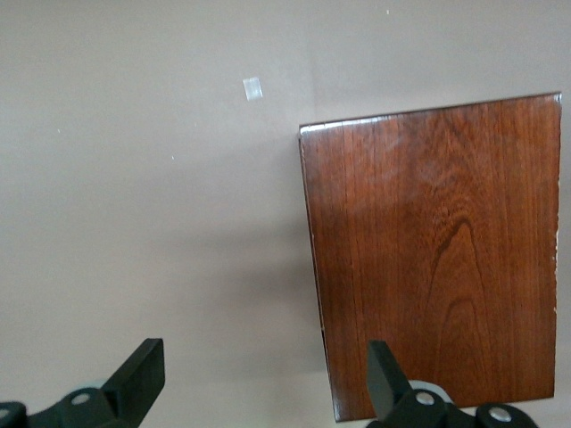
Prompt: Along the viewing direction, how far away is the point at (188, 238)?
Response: roughly 22.7 in

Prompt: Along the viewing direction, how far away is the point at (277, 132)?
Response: roughly 21.3 in

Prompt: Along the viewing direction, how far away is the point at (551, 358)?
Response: roughly 15.2 in

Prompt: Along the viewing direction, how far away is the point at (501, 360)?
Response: roughly 15.3 in

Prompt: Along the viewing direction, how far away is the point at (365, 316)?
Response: roughly 14.8 in

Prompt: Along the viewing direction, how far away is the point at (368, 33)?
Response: roughly 20.2 in

